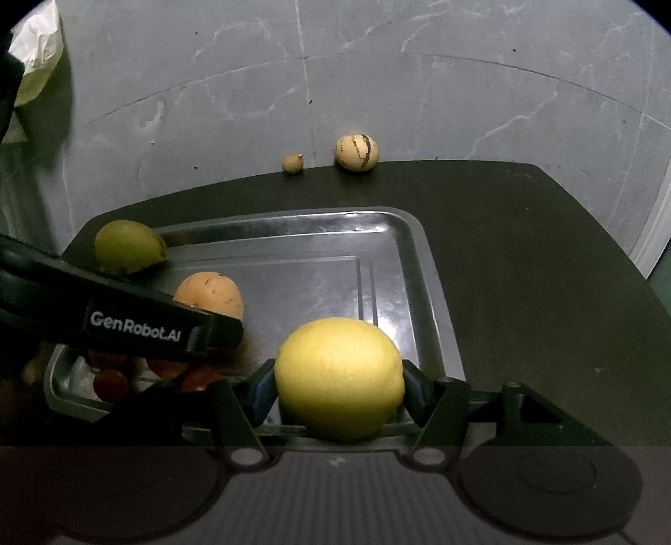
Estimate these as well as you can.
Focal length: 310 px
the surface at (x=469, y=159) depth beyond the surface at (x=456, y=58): 9.2 cm.
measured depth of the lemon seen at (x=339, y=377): 10.6 cm.
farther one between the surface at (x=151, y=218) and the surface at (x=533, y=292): The surface at (x=151, y=218).
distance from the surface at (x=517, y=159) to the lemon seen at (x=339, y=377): 42.2 cm.
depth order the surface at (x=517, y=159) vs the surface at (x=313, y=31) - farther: The surface at (x=517, y=159).
